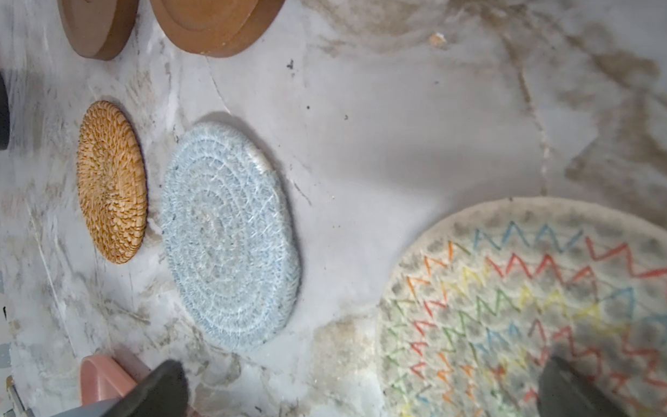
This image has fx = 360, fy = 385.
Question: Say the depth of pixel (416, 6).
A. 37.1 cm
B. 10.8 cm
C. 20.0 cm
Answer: B

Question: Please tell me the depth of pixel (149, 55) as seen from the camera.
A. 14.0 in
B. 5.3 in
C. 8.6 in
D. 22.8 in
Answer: C

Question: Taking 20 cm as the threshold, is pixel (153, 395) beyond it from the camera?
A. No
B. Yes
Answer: A

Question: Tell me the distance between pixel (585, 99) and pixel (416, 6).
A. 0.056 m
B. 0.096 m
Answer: A

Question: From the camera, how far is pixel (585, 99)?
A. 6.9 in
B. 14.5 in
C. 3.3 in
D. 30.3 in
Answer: C

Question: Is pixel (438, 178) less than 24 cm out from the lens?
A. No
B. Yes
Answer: B

